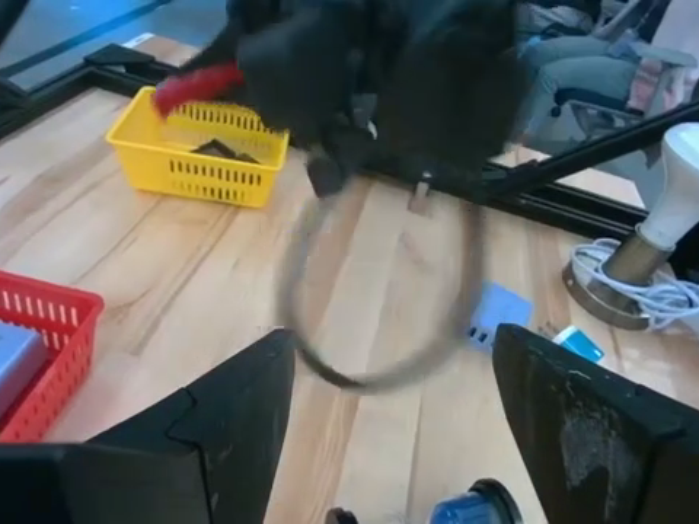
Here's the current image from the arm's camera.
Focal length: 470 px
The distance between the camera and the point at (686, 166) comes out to 14 in.
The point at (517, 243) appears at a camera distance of 20 in.
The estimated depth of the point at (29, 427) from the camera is 10 in.
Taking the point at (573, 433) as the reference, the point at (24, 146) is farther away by 15 in.
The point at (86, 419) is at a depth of 11 in.
